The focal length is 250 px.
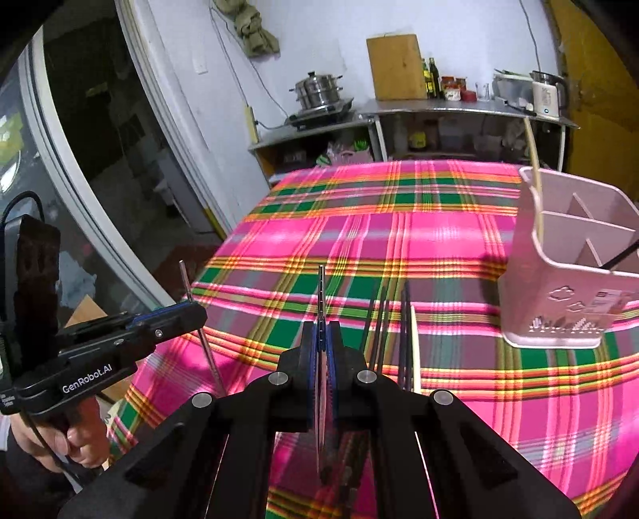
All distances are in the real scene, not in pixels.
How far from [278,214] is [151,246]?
9.101 ft

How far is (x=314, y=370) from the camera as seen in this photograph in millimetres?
85

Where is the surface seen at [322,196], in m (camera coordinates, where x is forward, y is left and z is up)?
(0.494, -0.009, 0.149)

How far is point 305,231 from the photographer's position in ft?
1.365

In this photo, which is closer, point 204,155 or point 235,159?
point 204,155

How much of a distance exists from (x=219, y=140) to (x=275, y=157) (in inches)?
17.07

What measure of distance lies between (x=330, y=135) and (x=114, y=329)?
1.392 metres

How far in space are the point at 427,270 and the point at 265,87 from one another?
5.710ft

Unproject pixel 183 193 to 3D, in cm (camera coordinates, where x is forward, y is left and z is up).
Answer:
(170.3, 107.8, 60.3)

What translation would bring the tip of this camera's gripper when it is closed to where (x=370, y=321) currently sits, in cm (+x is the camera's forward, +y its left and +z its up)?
(12.9, -5.6, -2.1)

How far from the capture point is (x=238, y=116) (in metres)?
1.156

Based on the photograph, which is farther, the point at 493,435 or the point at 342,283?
the point at 342,283

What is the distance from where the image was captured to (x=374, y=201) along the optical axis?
0.422 metres

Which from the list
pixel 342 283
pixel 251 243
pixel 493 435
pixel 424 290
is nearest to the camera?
pixel 493 435

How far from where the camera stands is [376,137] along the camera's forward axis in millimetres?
1068

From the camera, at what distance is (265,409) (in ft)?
0.210

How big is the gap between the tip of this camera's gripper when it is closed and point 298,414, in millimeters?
64

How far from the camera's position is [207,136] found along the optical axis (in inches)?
40.82

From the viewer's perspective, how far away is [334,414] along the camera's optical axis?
0.224 ft

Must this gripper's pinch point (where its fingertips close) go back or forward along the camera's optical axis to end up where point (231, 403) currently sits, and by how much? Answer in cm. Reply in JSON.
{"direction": "back", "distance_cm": 6.2}

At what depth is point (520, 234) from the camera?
0.169 meters

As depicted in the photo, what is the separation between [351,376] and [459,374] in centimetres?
16.6

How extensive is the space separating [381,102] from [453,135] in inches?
18.58

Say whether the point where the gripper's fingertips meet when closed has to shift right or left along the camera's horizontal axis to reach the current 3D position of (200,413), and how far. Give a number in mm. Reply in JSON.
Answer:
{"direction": "left", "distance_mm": 37}

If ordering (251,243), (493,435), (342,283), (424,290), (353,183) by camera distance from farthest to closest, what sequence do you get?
(353,183)
(251,243)
(342,283)
(424,290)
(493,435)

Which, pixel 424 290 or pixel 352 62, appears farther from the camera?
pixel 352 62

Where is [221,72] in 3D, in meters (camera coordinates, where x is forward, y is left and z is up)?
(0.970, 0.538, 1.095)
